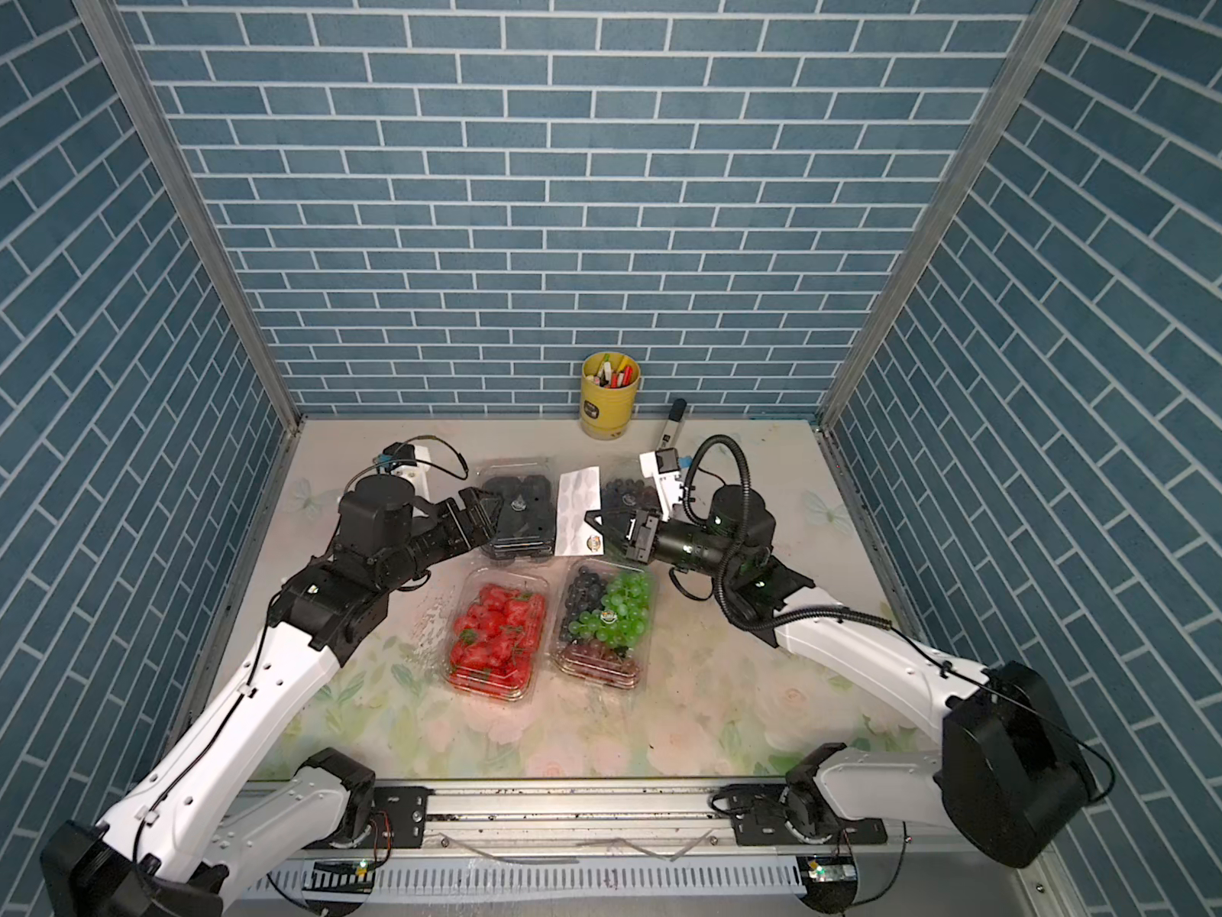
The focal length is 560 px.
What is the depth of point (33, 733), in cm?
62.6
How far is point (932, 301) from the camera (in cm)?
95.6
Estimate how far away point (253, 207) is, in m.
0.917
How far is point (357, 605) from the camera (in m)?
0.506
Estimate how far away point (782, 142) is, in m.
0.842
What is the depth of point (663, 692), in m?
0.866
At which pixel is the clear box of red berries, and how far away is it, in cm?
(496, 626), 87.0 cm
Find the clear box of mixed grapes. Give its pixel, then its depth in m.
(606, 614), 0.851 m
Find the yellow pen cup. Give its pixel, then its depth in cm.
(611, 386), 109.4 cm
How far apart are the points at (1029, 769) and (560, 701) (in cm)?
55.3
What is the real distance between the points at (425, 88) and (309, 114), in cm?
17.5
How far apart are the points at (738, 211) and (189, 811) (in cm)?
102.0
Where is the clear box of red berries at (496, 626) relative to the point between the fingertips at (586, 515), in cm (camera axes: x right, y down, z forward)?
-13.1, 18.1, 11.4
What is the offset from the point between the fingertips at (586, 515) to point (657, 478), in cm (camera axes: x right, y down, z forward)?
8.5, -5.0, -4.7
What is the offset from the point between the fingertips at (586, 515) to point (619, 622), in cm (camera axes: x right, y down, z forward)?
5.8, 17.0, 9.5
